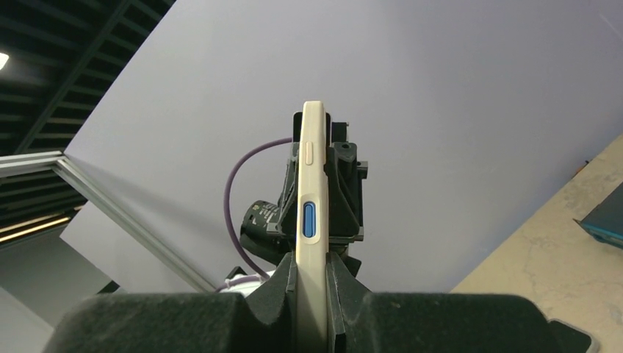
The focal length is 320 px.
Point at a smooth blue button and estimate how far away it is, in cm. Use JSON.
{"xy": [309, 220], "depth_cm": 12.6}
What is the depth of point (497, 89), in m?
0.69
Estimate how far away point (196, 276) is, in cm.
80.7
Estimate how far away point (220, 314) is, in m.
0.03
